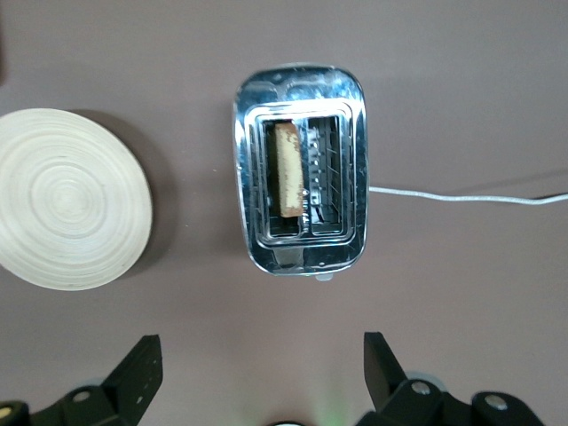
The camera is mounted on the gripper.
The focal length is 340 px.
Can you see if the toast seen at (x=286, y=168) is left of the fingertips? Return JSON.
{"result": false}
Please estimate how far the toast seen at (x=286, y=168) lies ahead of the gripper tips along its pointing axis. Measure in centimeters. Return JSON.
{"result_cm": 20.7}
